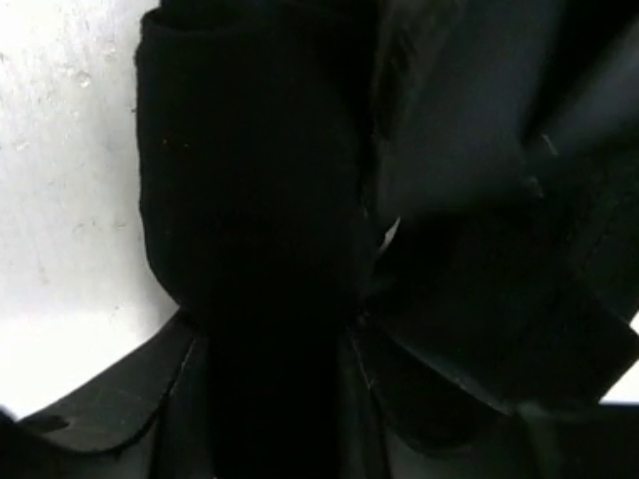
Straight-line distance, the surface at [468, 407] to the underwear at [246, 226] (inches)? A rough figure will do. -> Approximately 2 inches.
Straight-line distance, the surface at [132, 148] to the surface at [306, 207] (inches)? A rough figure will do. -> Approximately 2 inches.
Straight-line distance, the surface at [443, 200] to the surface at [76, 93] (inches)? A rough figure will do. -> Approximately 3 inches.
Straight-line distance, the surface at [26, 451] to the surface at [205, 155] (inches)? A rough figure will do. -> Approximately 3 inches.
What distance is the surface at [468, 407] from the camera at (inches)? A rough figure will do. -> Approximately 3 inches.
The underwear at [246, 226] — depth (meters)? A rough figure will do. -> Approximately 0.11 meters.
